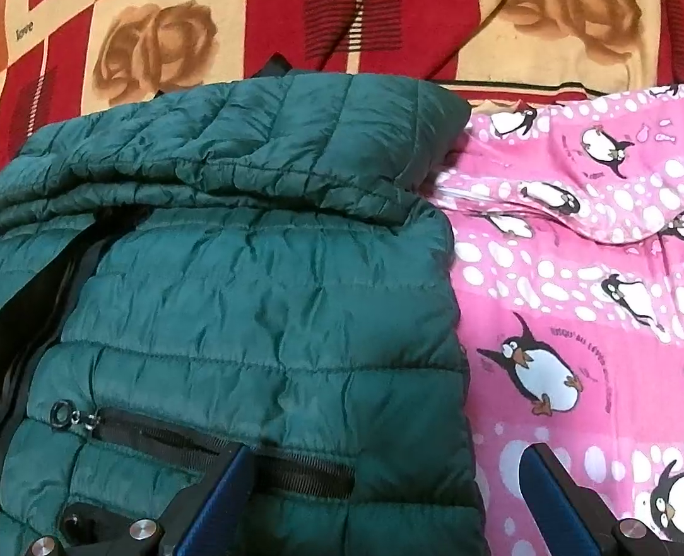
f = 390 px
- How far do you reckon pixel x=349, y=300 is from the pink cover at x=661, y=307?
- It comes to 0.225 m.
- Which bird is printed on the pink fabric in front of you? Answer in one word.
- Penguin
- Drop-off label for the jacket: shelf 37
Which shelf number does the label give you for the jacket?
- The label gives shelf 37 for the jacket.
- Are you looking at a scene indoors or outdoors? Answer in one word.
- Indoors
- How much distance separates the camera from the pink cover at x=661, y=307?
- About 0.207 m from the camera.
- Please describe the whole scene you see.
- A green quilted jacket with a black zipper lies on the left, next to a pink fabric printed with penguins and white spots. Behind them is a red and tan cloth with brown roses. The tips of your gripper show at the bottom edge.
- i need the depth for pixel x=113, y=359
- Depth: 0.150 m.
